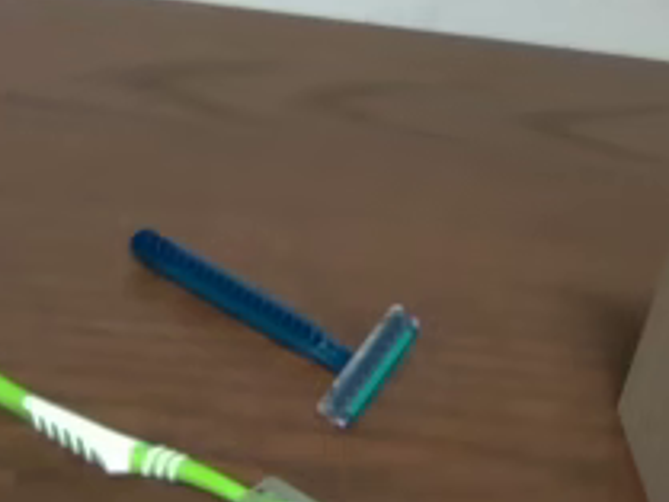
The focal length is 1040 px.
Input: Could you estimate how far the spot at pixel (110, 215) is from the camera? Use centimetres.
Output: Roughly 44.1 centimetres
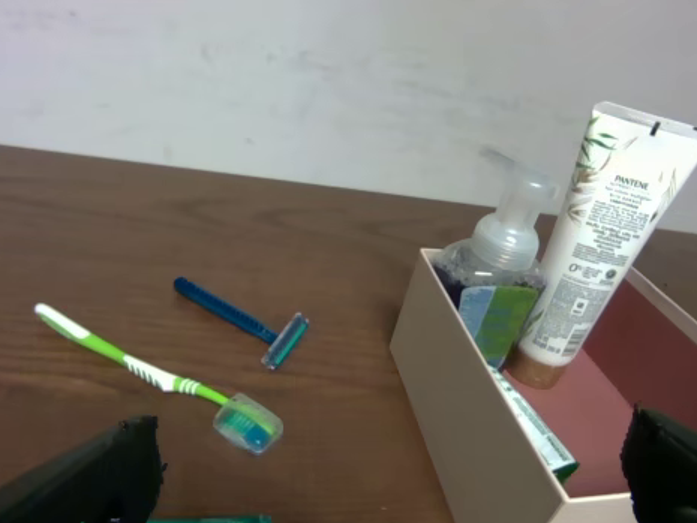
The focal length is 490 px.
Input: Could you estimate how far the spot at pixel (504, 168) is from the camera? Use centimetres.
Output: Roughly 65.4 centimetres
